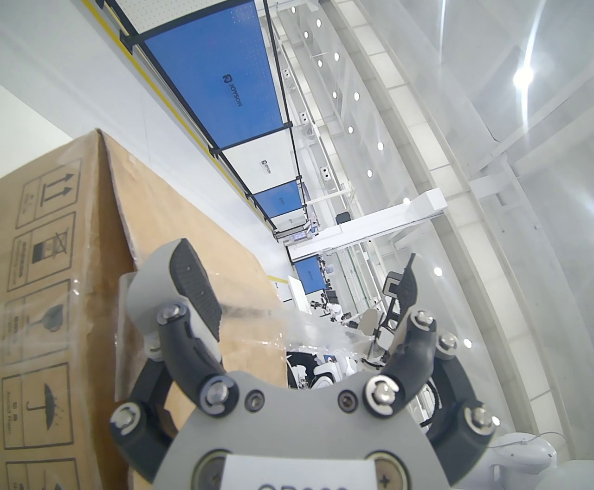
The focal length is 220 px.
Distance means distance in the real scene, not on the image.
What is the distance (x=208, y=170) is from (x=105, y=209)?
9.077ft

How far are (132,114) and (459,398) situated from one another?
203.5cm

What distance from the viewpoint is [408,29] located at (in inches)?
283.26

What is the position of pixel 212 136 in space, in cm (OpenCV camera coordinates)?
(-111.5, -132.4, 266.3)

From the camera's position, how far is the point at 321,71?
9.324 m

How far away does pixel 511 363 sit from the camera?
6177 millimetres

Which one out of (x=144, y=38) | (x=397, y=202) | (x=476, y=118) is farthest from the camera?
(x=397, y=202)

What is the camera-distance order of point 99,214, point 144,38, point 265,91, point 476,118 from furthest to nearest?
point 476,118 → point 265,91 → point 144,38 → point 99,214

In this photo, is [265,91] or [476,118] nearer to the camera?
[265,91]

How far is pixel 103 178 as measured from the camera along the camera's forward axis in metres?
0.125

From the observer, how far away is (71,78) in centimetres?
96.2

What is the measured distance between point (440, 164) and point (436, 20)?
449.1 cm

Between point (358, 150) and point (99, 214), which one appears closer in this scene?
point (99, 214)

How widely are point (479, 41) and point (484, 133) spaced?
8.517 feet

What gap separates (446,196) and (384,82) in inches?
185.70

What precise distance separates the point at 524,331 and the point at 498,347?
0.954 m

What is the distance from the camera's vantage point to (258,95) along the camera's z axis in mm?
2342

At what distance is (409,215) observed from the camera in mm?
7764

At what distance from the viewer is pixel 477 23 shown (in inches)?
211.29

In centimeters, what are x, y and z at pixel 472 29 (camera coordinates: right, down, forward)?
(479.0, -614.1, 557.4)

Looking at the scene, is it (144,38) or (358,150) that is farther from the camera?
(358,150)

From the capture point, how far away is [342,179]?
928.2 centimetres

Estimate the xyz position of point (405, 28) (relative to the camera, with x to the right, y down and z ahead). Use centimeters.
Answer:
(358.4, -762.8, 724.4)
